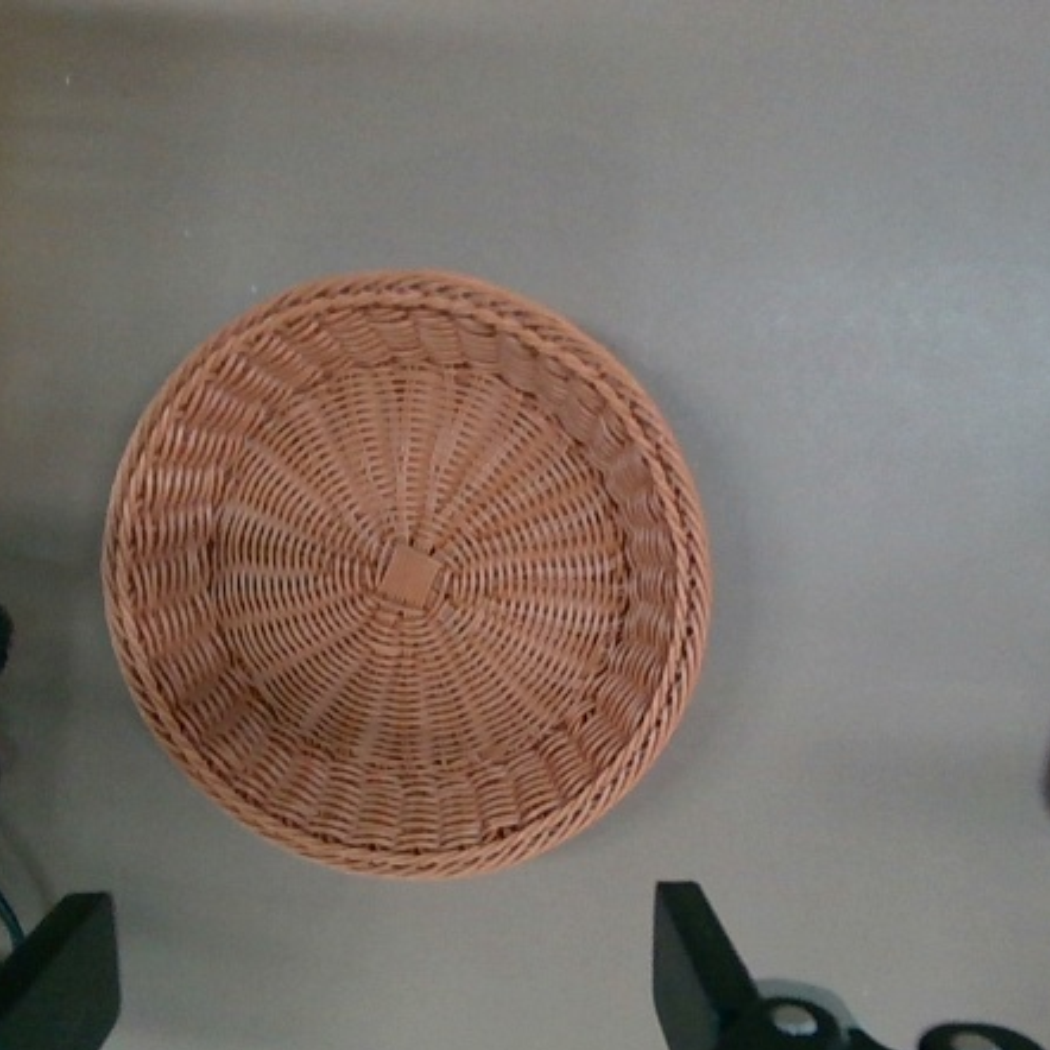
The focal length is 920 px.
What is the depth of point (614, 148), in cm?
44.9
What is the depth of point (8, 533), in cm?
50.4
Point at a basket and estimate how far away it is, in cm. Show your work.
Pixel: (407, 564)
Opposite edges: (105, 576), (709, 576)
Apparent size = 709 − 105 = 604 px
Physical size ≈ 28.8 cm
Distance = focal length × physical size / apparent size = 920 × 28.8 / 604 = 43.9 cm
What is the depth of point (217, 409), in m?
0.45
